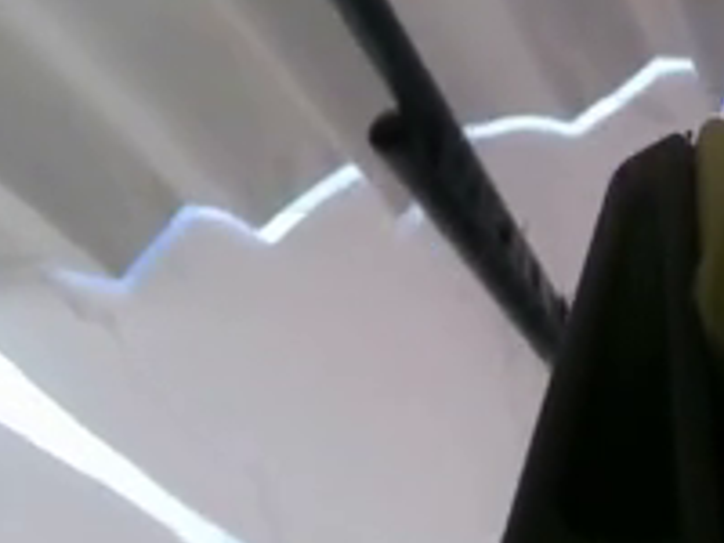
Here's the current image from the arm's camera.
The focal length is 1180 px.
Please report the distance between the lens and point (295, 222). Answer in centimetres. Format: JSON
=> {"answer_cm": 150.6}
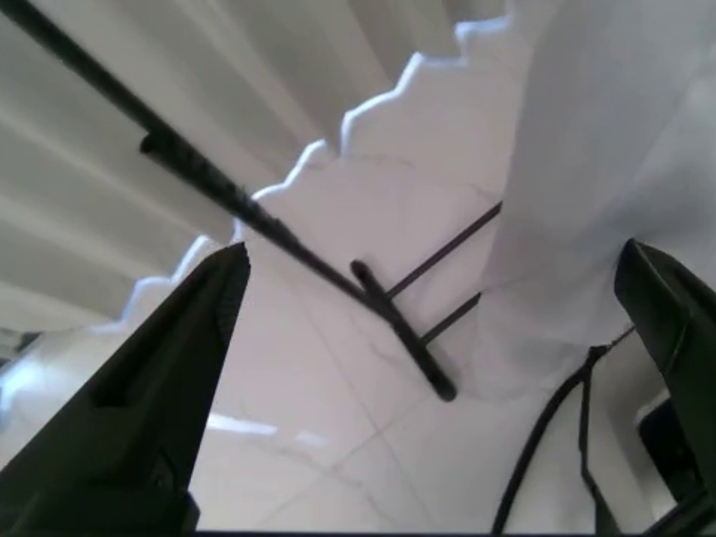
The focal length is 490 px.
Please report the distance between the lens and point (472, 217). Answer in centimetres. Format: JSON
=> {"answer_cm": 111.9}
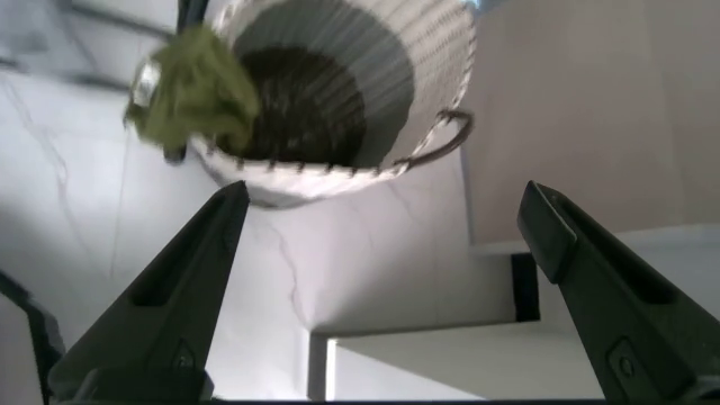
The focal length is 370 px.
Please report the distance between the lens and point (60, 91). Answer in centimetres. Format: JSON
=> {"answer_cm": 66.4}
